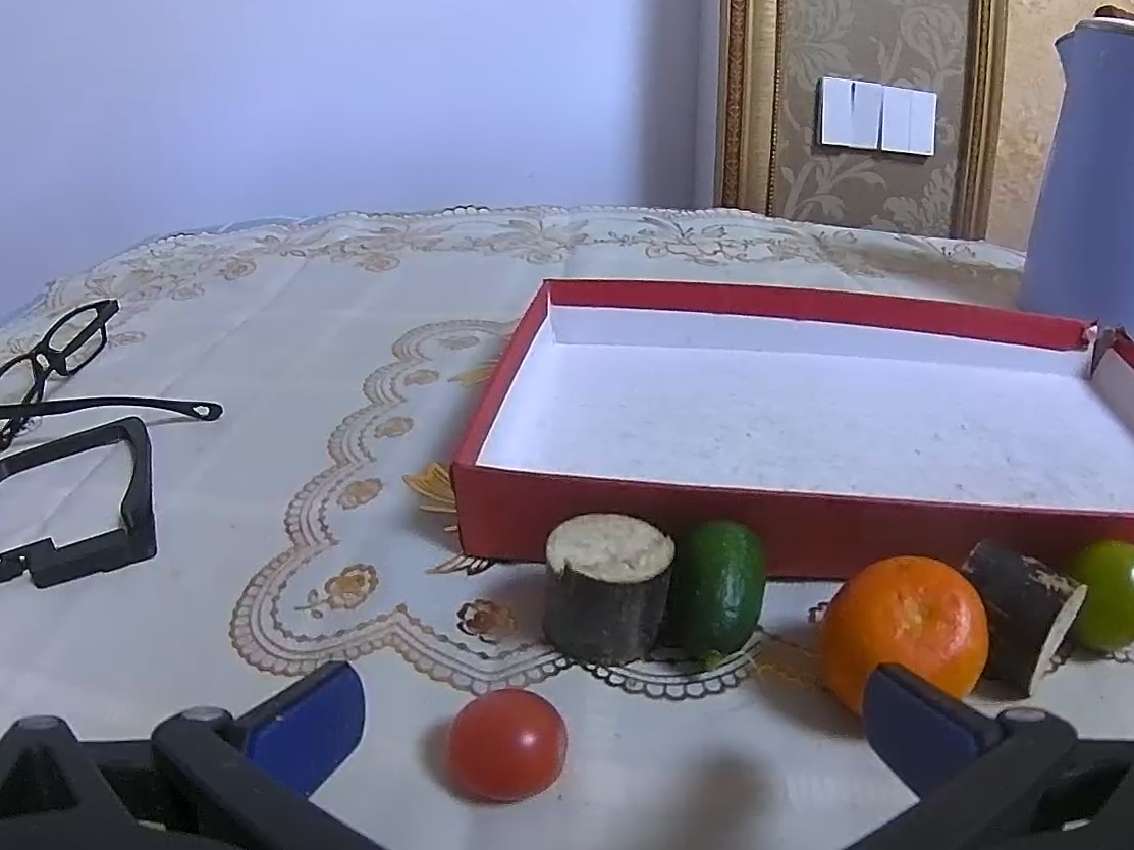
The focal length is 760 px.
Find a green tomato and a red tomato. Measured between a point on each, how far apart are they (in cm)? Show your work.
Green tomato: at (1111, 592), depth ≈ 19.0 cm
Red tomato: at (505, 744), depth ≈ 15.6 cm
Gap in the image plane ≈ 17.2 cm
Depth gap = 19.0 - 15.6 = 3.4 cm
Straight-line distance = √(gap in the image plane² + depth gap²) = √(17.2² + 3.4²) = 17.5 cm
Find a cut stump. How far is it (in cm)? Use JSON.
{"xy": [610, 588], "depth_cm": 18.6}
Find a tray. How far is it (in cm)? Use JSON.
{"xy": [841, 518], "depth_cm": 21.3}
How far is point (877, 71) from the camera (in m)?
0.828
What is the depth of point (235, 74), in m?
0.776
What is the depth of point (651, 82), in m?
0.881
